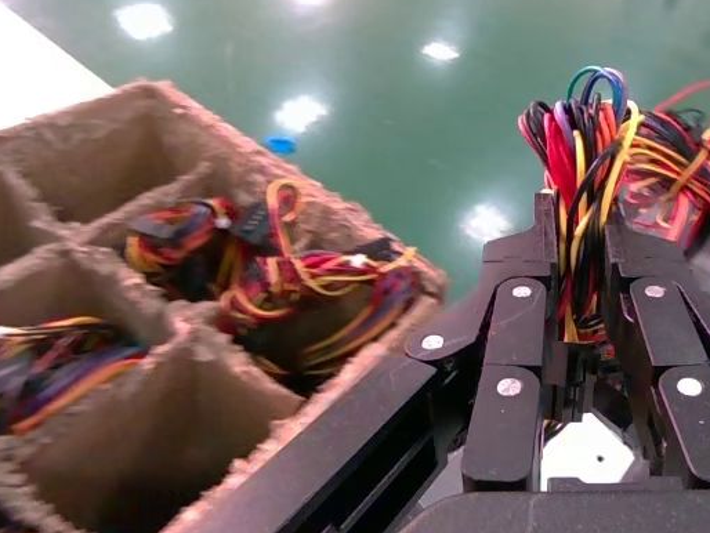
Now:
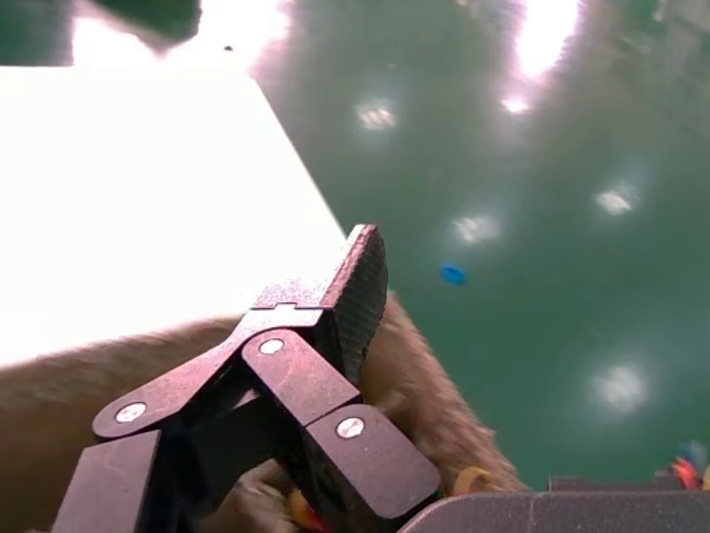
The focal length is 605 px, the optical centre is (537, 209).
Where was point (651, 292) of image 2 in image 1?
[486, 119]
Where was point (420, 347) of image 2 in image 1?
[213, 118]
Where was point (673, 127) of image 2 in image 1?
out of view
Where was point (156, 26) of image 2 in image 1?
out of view
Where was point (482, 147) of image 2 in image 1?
[278, 13]
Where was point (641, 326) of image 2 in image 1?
[484, 152]
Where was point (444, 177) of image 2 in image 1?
[244, 53]
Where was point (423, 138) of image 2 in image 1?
[207, 17]
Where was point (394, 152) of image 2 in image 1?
[178, 38]
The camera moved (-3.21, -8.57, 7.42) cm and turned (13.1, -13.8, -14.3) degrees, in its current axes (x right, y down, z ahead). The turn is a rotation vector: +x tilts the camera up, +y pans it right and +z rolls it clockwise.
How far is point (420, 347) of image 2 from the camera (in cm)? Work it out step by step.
In image 1: (213, 118)
Lens distortion: small
Corrected for the turn = (213, 118) rotated by (-13.1, 13.8, 14.3) degrees = (397, 206)
Parallax in y = 206 − 347 = -141 px
Pixels from centre = 206 − 209 = -3 px
Depth = (focal length × move down − pixels from centre × move ahead) / parallax = (605 × (-8.57) − (-3) × 7.42) / (-141) = (-5184.85 − (-22.26)) / (-141) = -5162.59 / (-141) = 36.6 cm
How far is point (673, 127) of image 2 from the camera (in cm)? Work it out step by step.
In image 1: out of view, so can't triangulate
Depth ≈ 322.0 cm
